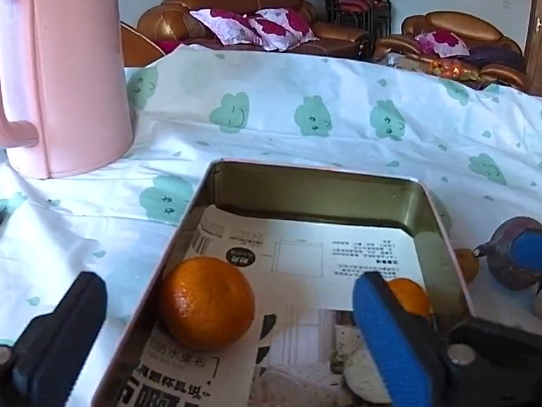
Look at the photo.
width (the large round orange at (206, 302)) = 45mm
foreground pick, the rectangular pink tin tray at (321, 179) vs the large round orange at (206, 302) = the large round orange
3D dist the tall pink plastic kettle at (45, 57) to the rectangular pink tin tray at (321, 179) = 241mm
